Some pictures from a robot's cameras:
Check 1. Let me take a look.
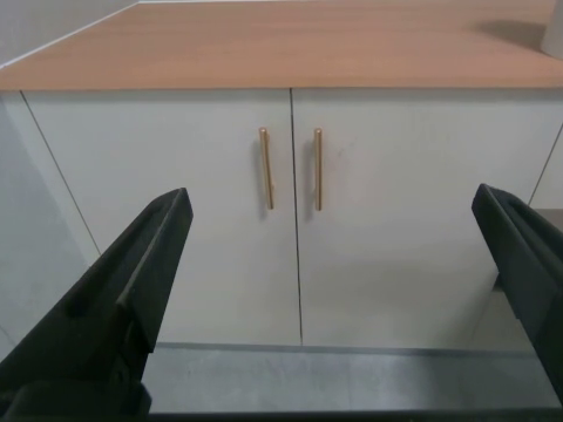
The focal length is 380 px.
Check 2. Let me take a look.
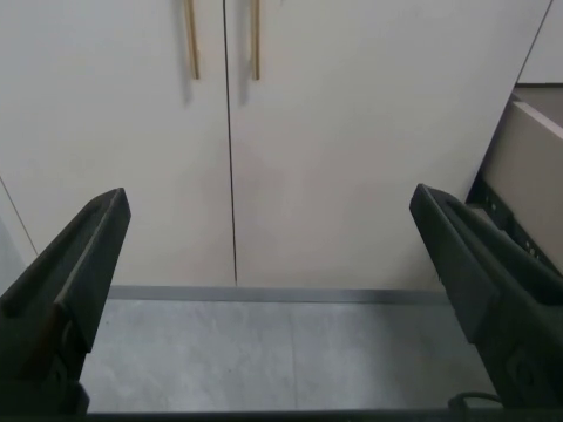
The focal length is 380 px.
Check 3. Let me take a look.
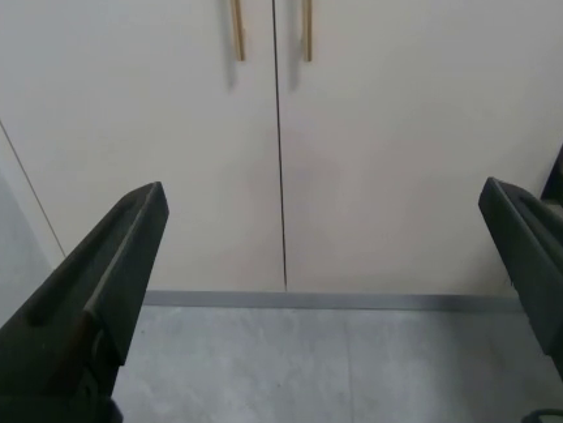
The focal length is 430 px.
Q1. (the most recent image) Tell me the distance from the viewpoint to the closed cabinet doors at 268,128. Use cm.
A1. About 61.7 centimetres.

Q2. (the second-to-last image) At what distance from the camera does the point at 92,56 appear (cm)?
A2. About 51.3 centimetres.

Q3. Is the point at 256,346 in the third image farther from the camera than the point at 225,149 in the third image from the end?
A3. Yes.

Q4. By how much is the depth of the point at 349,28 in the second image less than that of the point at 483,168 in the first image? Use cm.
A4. 8.6 centimetres.

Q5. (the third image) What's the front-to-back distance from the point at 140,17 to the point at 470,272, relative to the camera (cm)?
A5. About 25.1 centimetres.

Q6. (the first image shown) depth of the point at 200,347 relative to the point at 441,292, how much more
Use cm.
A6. About 32.6 centimetres.

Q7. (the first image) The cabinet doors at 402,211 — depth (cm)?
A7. About 67.4 centimetres.

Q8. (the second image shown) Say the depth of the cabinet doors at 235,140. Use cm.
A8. About 61.1 centimetres.

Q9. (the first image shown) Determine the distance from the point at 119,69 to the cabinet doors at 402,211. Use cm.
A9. About 52.3 centimetres.

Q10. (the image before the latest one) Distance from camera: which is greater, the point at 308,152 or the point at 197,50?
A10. The point at 308,152.

